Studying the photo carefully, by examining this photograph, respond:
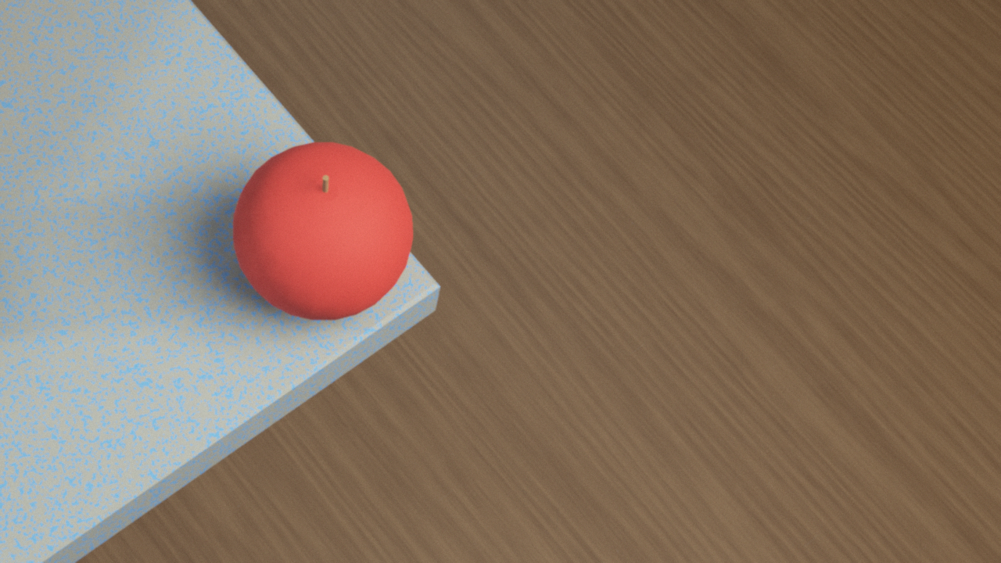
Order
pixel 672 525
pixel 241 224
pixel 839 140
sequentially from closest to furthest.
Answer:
pixel 241 224, pixel 672 525, pixel 839 140

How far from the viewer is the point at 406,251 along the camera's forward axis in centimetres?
61.5

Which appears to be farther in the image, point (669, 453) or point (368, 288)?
point (669, 453)

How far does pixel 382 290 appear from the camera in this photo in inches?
24.13

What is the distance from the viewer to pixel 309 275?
0.590m

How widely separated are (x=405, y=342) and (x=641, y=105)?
1.540 feet

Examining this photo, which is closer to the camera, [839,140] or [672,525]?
[672,525]

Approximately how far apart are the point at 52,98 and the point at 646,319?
1.139 meters

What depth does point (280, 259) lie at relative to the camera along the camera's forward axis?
590 millimetres

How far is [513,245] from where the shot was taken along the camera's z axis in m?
1.759

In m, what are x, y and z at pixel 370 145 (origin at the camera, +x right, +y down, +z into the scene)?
(-0.164, -0.171, 1.796)

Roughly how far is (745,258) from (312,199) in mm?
1266

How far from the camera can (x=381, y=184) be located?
0.604 m

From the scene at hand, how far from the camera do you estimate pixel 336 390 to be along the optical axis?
1644 millimetres

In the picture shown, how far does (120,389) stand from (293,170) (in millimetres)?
124

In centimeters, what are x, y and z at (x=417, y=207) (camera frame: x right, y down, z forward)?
(-10.3, -9.2, 176.5)

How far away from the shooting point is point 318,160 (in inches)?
23.63

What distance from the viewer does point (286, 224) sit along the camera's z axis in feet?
1.928

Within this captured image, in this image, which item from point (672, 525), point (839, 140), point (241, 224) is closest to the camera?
point (241, 224)

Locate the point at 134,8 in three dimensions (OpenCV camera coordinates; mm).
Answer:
(-182, -136, 706)

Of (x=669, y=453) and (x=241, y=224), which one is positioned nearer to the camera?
(x=241, y=224)

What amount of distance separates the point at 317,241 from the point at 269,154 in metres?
0.108

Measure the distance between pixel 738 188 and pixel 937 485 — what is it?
44.6 cm
